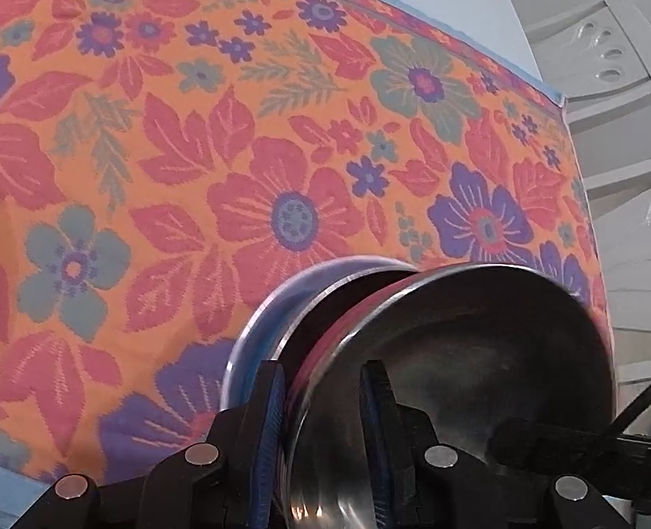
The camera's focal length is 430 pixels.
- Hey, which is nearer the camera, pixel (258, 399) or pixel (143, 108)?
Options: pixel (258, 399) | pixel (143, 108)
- pixel (258, 399)
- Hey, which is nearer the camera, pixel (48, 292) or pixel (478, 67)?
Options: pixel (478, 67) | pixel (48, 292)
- pixel (48, 292)
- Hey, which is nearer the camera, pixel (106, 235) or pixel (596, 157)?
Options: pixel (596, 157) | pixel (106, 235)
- pixel (106, 235)
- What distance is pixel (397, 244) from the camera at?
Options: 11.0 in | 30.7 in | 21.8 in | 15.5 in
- 11.0 in
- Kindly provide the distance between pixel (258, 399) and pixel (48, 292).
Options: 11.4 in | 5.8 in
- 5.8 in
